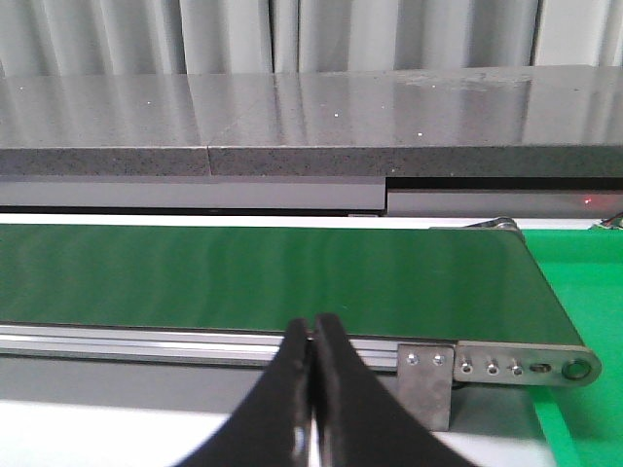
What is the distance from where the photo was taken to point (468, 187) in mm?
592

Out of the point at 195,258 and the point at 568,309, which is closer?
the point at 195,258

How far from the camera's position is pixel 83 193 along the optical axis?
2.173ft

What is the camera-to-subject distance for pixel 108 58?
3.992ft

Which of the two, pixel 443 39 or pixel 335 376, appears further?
pixel 443 39

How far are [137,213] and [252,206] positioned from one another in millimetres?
165

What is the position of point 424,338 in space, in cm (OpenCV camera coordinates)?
(6.7, 7.0, 29.0)

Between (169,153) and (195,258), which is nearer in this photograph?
(195,258)

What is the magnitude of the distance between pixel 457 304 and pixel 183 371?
8.41 inches

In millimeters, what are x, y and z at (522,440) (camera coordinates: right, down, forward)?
(130, 136, 303)

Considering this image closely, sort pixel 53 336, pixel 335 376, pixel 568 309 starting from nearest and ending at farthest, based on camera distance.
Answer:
1. pixel 335 376
2. pixel 53 336
3. pixel 568 309

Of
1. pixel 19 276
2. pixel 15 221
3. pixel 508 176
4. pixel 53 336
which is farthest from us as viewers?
pixel 15 221

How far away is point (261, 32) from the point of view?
1.145 meters

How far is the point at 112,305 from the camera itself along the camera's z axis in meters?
0.338

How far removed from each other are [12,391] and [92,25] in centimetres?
109.2

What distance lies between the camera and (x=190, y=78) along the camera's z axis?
3.767 feet

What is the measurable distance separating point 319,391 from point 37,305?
32.2 centimetres

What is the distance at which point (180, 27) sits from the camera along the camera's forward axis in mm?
1190

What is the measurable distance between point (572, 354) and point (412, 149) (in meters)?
0.333

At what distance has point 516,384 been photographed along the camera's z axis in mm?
286

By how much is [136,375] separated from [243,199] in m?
0.307

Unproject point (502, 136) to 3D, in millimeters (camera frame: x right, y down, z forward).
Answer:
(228, -105, 582)

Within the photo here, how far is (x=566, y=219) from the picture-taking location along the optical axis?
582mm
